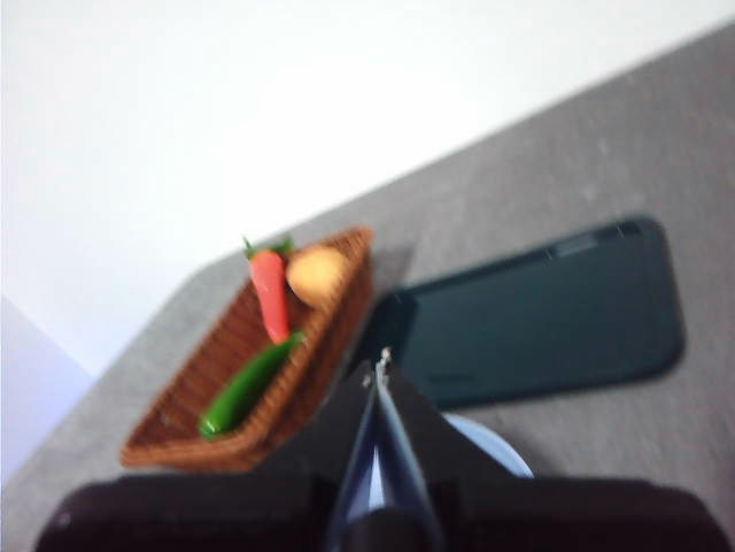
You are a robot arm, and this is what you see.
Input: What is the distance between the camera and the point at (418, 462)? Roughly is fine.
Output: ~8 centimetres
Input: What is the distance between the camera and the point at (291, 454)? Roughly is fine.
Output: ~8 centimetres
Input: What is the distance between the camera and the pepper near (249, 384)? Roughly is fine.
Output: ~50 centimetres
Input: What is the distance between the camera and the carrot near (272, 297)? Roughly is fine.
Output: ~58 centimetres
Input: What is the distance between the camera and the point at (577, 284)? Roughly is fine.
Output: ~39 centimetres
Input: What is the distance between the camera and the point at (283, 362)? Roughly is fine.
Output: ~52 centimetres
